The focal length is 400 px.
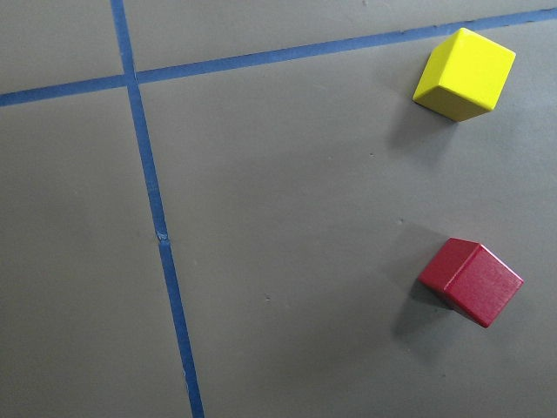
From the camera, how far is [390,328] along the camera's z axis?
1.182ft

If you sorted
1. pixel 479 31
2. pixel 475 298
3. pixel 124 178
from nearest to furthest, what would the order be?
pixel 475 298
pixel 124 178
pixel 479 31

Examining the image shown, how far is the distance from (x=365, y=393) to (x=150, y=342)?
193 millimetres

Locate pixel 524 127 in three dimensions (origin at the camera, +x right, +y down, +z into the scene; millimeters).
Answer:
(222, -76, 365)

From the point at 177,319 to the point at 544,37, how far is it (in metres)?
0.410

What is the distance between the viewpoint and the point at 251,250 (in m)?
0.347

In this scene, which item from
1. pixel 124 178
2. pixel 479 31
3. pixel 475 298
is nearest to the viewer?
pixel 475 298

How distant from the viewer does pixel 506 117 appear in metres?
0.363

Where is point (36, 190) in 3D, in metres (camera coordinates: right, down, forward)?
(-0.199, -0.017, 0.330)

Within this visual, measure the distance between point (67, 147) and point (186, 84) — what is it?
11.0 cm

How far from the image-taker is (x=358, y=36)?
34.9cm

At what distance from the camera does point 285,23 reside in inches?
13.50

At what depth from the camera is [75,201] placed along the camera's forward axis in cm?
33.4

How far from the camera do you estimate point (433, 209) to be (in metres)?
0.360

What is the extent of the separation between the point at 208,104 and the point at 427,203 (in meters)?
0.209

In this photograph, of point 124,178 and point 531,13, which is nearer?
point 124,178

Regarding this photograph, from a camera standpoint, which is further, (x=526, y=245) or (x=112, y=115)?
(x=526, y=245)

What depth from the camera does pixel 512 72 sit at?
36.2cm

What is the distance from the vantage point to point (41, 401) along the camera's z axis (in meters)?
0.337

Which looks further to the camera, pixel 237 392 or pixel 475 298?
pixel 237 392

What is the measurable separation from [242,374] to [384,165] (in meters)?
0.220

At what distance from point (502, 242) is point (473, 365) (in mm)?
115

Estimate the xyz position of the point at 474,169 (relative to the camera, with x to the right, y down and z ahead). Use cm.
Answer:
(17.5, -3.8, 36.2)
